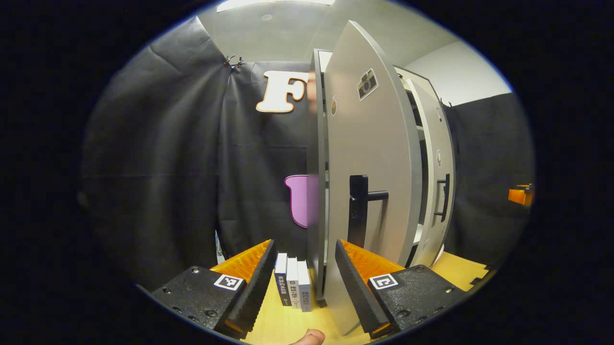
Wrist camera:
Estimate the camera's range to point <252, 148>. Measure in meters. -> 0.641
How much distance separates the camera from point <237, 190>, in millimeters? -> 631
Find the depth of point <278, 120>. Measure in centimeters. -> 64.9
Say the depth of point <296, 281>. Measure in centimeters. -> 37.6
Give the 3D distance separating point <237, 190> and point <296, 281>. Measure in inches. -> 18.9
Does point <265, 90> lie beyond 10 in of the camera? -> yep
